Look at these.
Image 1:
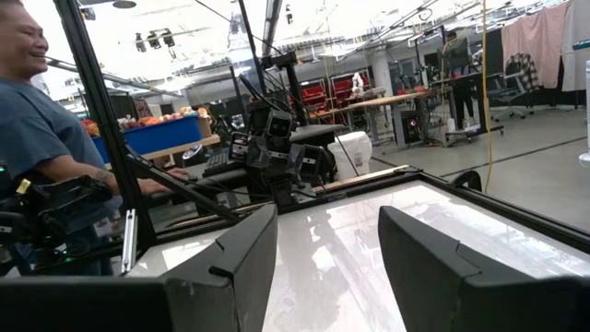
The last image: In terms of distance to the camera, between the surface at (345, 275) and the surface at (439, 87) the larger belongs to the surface at (439, 87).
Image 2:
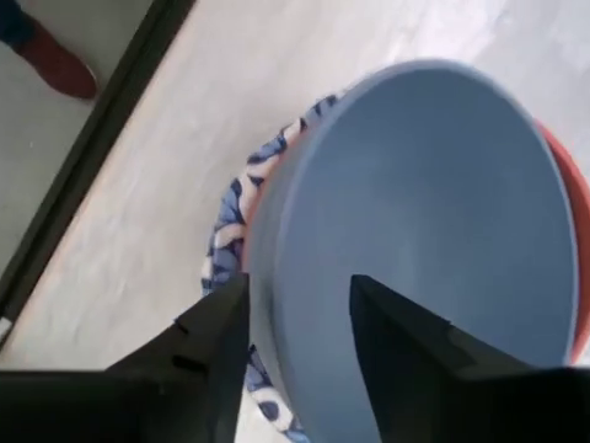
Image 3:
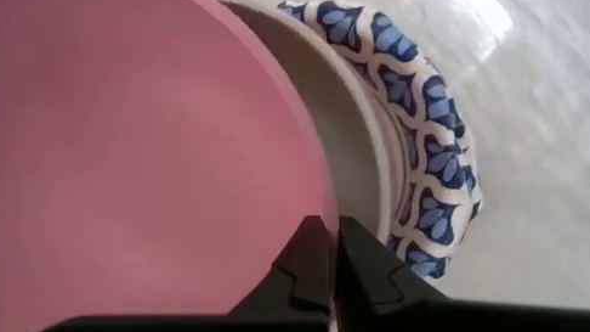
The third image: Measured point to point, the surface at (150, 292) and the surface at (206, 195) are 4 cm apart.
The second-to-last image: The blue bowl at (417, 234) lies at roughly 20 cm from the camera.
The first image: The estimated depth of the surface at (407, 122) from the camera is 475 cm.
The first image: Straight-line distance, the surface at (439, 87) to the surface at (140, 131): 426 cm.
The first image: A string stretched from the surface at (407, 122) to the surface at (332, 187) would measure 430 cm.
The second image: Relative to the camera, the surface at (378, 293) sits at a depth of 9 cm.
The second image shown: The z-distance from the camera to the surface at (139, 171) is 24 cm.
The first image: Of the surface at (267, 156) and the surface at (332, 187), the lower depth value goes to the surface at (267, 156).
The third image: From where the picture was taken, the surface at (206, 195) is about 13 cm away.
